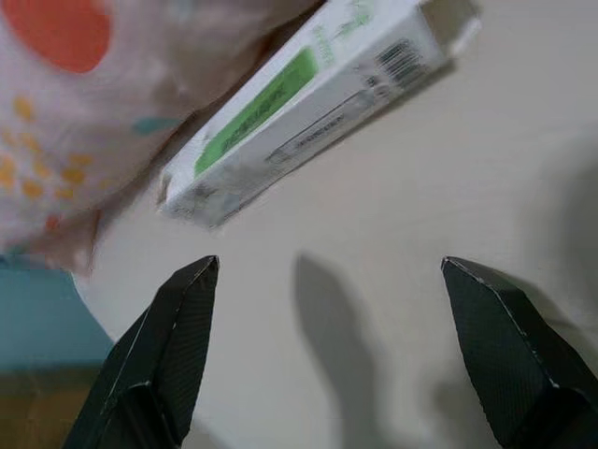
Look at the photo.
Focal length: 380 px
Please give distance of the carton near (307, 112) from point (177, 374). 9.4 cm
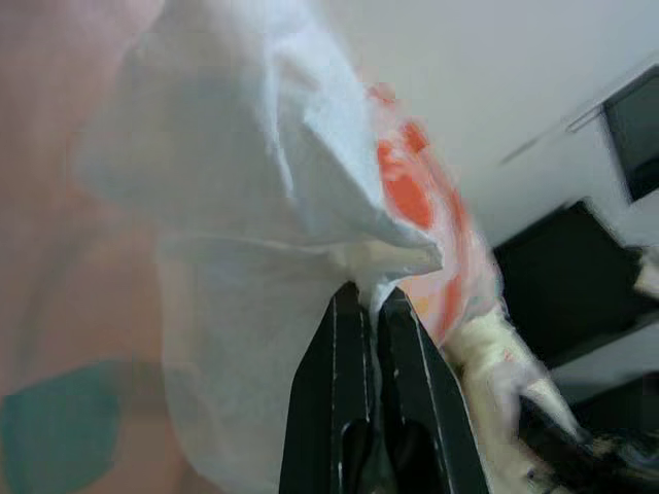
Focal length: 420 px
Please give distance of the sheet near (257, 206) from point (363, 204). 2.7 cm
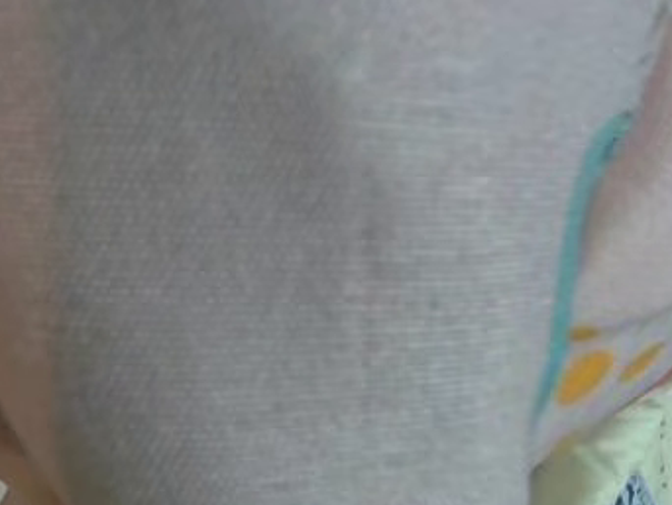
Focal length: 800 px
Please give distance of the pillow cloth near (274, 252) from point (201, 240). 0.5 cm
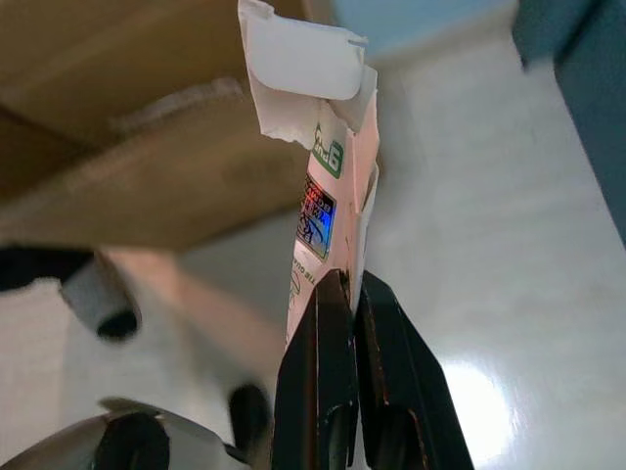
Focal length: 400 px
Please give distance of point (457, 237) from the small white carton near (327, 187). 47.8 cm
